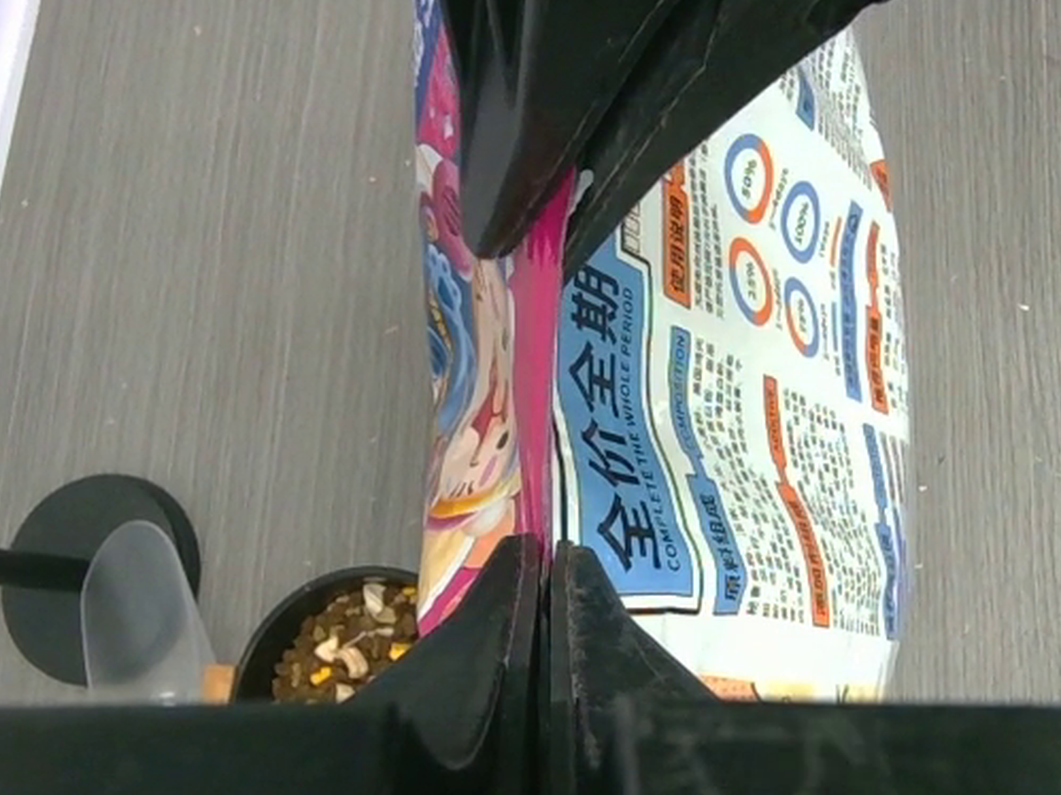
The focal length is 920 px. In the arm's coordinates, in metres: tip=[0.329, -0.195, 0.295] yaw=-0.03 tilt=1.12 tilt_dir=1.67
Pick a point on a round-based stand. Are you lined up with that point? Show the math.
Round-based stand: at (96, 504)
Going straight down, the gripper lands at: (707, 629)
Offset right in the picture ~ -0.312 m
Offset up in the picture ~ 0.066 m
Picture right, in the arm's axes = (cos(yaw), sin(yaw)) = (cos(-0.03), sin(-0.03)) = (1.000, -0.030)
Picture up, in the arm's axes = (-sin(yaw), cos(yaw)) = (0.030, 1.000)
Move = offset right * picture right + offset up * picture up = -0.312 * (1.000, -0.030) + 0.066 * (0.030, 1.000) = (-0.310, 0.075) m
Goal = tip + move = (0.329, -0.195) + (-0.310, 0.075) = (0.019, -0.120) m
Distance to move = sqrt((-0.310)**2 + 0.075**2) = 0.319 m
Lined up (within 0.02 m)? 0.319 >= 0.02, so no
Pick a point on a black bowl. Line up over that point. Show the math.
Black bowl: at (347, 583)
Going straight down, the gripper lands at: (707, 629)
Offset right in the picture ~ -0.152 m
Offset up in the picture ~ 0.019 m
Picture right, in the arm's axes = (cos(yaw), sin(yaw)) = (cos(-0.03), sin(-0.03)) = (1.000, -0.030)
Picture up, in the arm's axes = (-sin(yaw), cos(yaw)) = (0.030, 1.000)
Move = offset right * picture right + offset up * picture up = -0.152 * (1.000, -0.030) + 0.019 * (0.030, 1.000) = (-0.151, 0.024) m
Goal = tip + move = (0.329, -0.195) + (-0.151, 0.024) = (0.178, -0.171) m
Distance to move = sqrt((-0.151)**2 + 0.024**2) = 0.153 m
Lined up already (within 0.02 m)? 0.153 >= 0.02, so no
